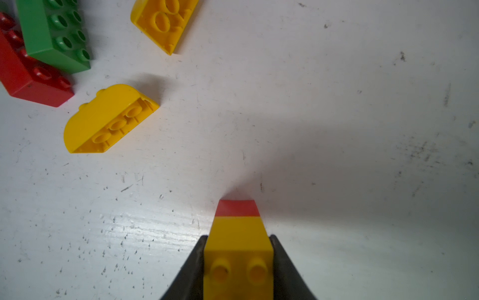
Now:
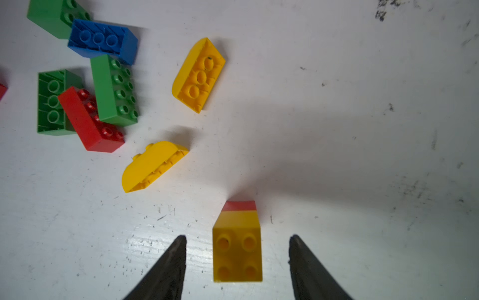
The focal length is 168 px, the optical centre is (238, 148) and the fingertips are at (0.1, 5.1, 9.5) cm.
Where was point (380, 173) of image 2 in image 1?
[386, 133]
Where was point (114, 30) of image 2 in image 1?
out of view
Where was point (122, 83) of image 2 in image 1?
[63, 9]
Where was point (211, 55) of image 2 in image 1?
out of view
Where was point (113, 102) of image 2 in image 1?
[47, 30]
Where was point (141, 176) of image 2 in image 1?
[91, 132]
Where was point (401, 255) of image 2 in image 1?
[403, 224]
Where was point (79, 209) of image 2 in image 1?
[17, 180]
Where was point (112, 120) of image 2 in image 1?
[50, 58]
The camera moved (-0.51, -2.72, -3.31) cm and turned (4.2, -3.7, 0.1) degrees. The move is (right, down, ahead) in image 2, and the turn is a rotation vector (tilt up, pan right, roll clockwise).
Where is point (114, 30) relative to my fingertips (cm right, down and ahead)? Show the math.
Same point in image 1: out of view, so can't triangulate
Estimated depth ≈ 19.0 cm
Right of the camera ≈ -14.1 cm
Down from the camera ≈ -12.4 cm
Offset = (right, down, depth) - fingertips = (-14.1, -12.4, 19.0) - (0.1, 5.1, 9.5) = (-14.2, -17.5, 9.5) cm
Is that point where the fingertips would close? no
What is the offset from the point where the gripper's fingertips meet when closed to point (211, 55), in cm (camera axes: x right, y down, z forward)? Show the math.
Same point in image 1: out of view, so can't triangulate
Estimated depth ≈ 17.7 cm
Right of the camera ≈ -2.9 cm
Down from the camera ≈ -9.1 cm
Offset = (right, down, depth) - fingertips = (-2.9, -9.1, 17.7) - (0.1, 5.1, 9.5) = (-3.0, -14.2, 8.2) cm
Is that point where the fingertips would close? no
